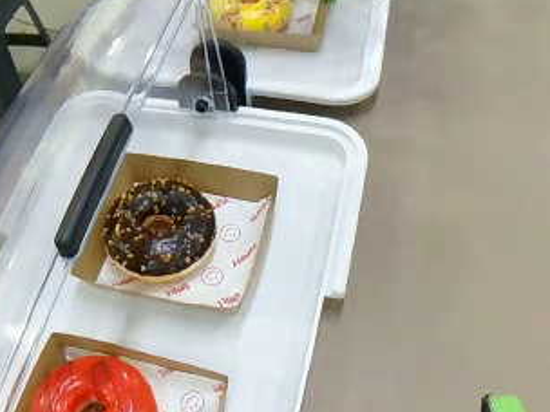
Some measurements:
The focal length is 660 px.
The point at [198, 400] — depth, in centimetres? 45.8
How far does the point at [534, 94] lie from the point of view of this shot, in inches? 25.7
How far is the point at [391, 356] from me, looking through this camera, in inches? 19.3
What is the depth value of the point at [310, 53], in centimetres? 67.8
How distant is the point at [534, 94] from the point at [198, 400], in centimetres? 46.4
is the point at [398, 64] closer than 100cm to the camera Yes.
